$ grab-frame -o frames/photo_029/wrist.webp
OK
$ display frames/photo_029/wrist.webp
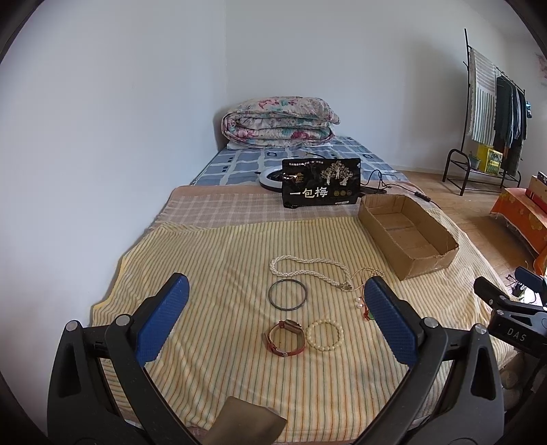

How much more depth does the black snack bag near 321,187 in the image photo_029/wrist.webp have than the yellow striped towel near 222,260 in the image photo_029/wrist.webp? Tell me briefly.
163 mm.
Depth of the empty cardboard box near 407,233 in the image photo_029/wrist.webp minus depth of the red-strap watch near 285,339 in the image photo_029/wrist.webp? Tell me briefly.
About 193 mm further away.
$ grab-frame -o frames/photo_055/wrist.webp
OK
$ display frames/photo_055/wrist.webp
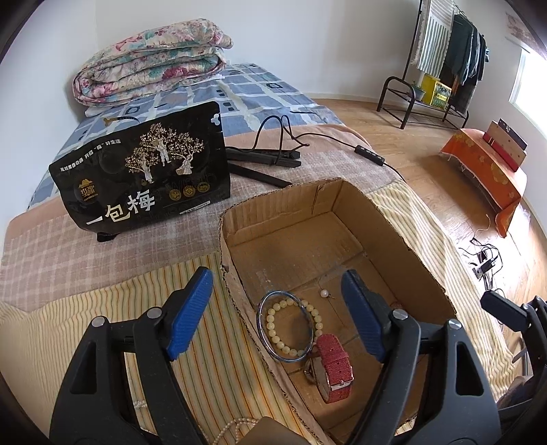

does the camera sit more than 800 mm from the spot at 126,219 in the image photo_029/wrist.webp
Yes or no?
no
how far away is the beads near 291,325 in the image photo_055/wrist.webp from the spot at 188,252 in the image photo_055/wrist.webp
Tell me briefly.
Around 149 mm, point to point.
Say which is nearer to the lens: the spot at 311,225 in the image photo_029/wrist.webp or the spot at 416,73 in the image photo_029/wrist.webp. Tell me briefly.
The spot at 311,225 in the image photo_029/wrist.webp is closer.
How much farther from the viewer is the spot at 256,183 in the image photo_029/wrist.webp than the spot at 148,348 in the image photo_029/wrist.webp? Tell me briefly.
Depth difference is 733 mm.
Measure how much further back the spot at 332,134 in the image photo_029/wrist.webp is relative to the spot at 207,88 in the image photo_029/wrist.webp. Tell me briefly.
The spot at 332,134 in the image photo_029/wrist.webp is farther by 271 mm.
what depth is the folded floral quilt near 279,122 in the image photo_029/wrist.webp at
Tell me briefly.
1222 mm, roughly.
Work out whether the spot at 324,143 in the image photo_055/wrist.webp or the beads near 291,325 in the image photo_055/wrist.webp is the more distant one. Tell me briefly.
The farther one is the spot at 324,143 in the image photo_055/wrist.webp.
